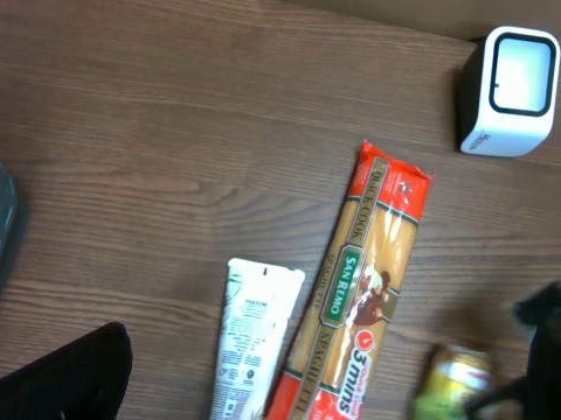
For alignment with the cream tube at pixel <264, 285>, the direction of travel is left.
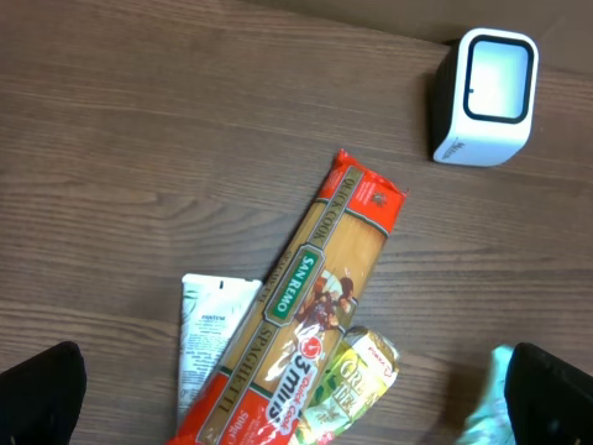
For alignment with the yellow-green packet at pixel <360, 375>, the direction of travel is right.
